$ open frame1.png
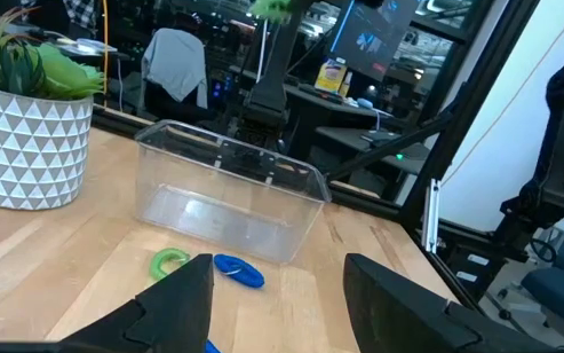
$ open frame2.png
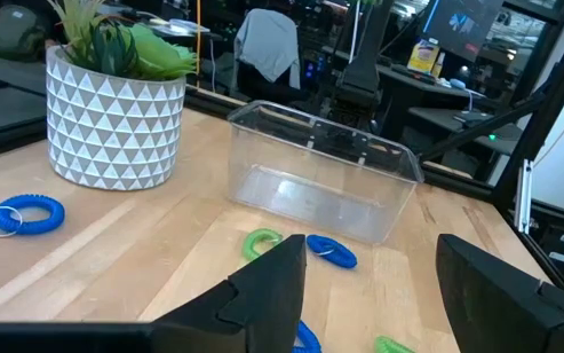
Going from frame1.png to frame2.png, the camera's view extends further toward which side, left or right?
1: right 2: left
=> 2
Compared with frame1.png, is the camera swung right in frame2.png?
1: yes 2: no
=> 2
